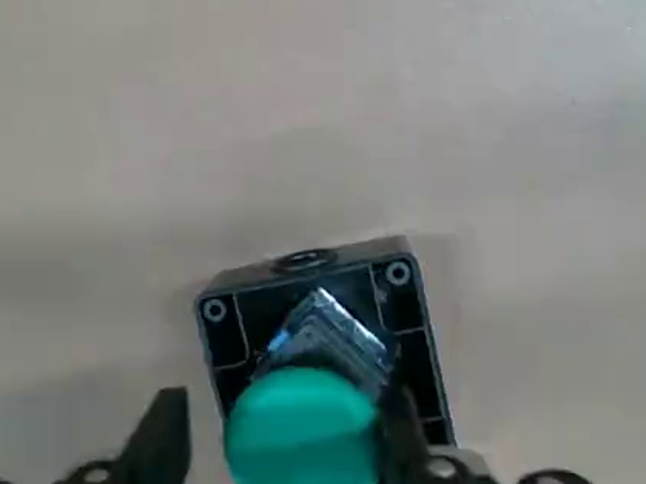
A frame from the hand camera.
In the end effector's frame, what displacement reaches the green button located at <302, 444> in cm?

right 0.4 centimeters, down 0.1 centimeters and back 1.6 centimeters

